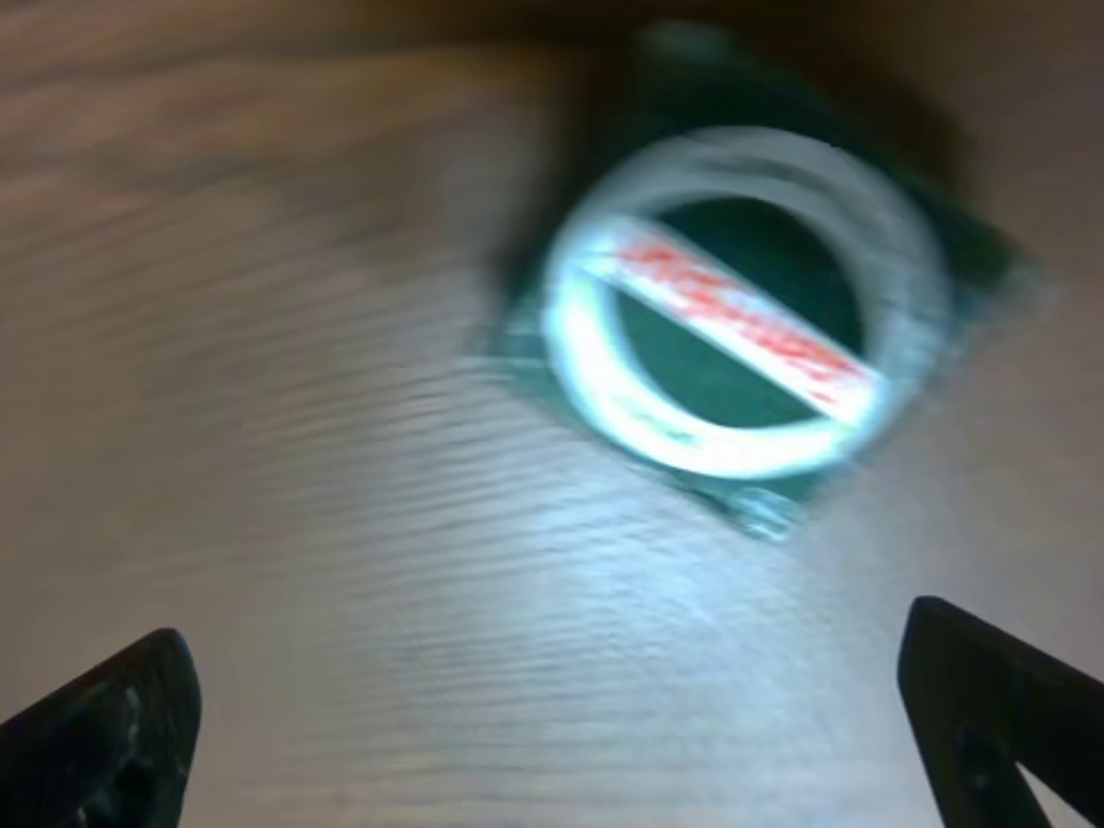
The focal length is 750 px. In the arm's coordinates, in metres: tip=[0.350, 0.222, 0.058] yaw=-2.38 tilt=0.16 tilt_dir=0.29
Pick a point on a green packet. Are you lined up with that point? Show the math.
Green packet: at (757, 284)
Where the gripper would land: (577, 464)
Offset right in the picture ≈ 0.029 m
Offset up in the picture ≈ 0.046 m
Picture right, in the arm's axes = (cos(yaw), sin(yaw)) = (cos(-2.38), sin(-2.38)) = (-0.724, -0.690)
Picture up, in the arm's axes = (-sin(yaw), cos(yaw)) = (0.690, -0.724)
Move = offset right × picture right + offset up × picture up = 0.029 × (-0.724, -0.690) + 0.046 × (0.690, -0.724) = (0.011, -0.053) m
Target = tip + move = (0.350, 0.222) + (0.011, -0.053) = (0.361, 0.169) m
Distance to move = √(0.011² + (-0.053)²) = 0.054 m
Lined up (within 0.02 m)? 0.054 ≥ 0.02, so no
